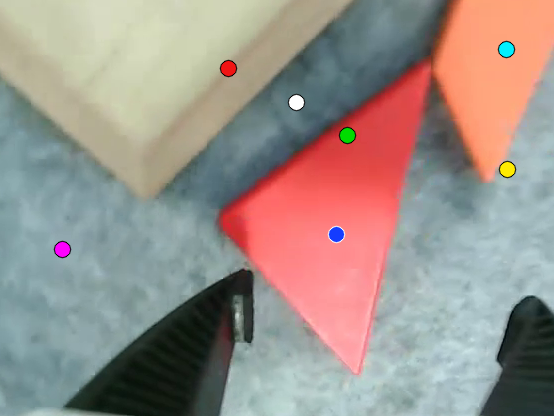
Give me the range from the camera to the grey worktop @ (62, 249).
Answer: 13.8 centimeters
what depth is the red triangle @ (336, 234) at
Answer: 12.4 centimeters
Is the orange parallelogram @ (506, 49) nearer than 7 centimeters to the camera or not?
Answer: nope
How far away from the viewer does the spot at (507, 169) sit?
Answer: 12.7 centimeters
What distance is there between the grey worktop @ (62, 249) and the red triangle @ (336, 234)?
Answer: 8.3 centimeters
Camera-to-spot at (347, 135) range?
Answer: 11.4 centimeters
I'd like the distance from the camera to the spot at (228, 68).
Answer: 11.1 centimeters
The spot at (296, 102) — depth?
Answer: 12.1 centimeters
